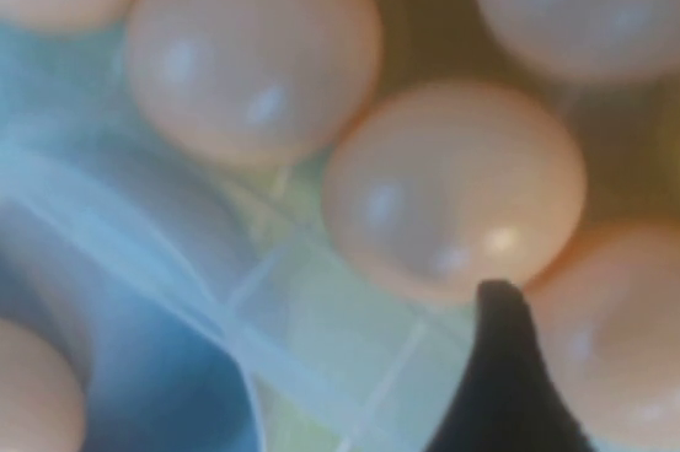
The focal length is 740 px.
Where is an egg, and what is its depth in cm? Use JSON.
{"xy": [455, 190], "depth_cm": 13.1}
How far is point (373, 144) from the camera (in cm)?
13.8
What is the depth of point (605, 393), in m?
0.138
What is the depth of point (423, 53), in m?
0.164
